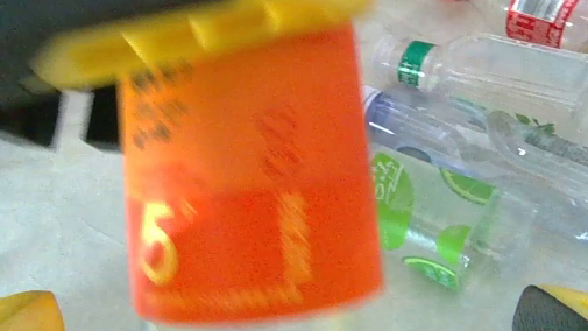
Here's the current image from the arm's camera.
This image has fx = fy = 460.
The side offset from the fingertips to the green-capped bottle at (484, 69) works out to 0.14 m to the right.
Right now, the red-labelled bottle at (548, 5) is 0.34 m from the gripper tips.
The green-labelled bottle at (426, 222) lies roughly 0.18 m from the fingertips.
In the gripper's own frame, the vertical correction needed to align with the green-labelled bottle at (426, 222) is 0.08 m down.
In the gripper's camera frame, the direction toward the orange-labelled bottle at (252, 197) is up.
